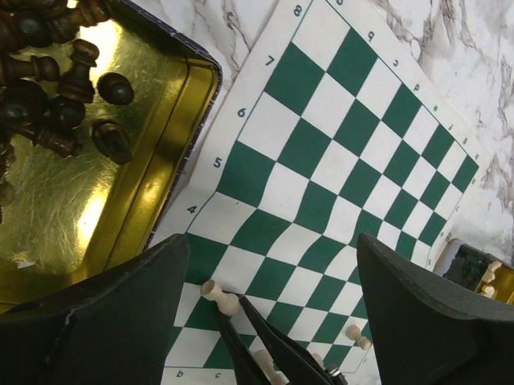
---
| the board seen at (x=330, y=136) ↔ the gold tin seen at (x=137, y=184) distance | 15 cm |
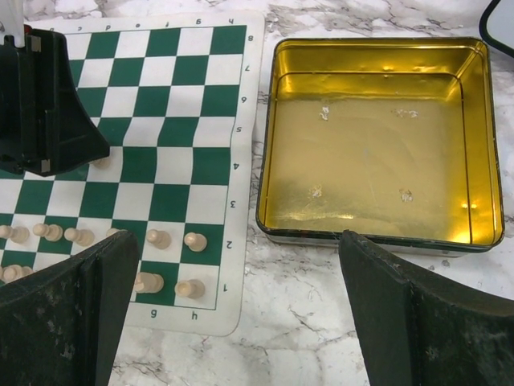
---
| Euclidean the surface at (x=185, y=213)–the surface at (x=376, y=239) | 17 cm |
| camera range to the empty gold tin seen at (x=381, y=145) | 32 cm |
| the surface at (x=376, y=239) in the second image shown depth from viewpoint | 25 cm |
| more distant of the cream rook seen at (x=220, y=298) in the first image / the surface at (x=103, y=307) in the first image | The cream rook seen at (x=220, y=298) in the first image |
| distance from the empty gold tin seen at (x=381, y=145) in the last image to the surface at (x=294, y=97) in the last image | 9 cm |
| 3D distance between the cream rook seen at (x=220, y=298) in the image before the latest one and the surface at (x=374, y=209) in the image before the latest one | 17 cm |
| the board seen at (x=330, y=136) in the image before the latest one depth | 27 cm |
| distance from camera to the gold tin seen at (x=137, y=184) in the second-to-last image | 20 cm |
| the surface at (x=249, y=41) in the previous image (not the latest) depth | 22 cm |
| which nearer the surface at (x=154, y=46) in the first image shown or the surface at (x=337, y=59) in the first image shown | The surface at (x=154, y=46) in the first image shown |
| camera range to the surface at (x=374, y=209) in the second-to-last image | 33 cm |
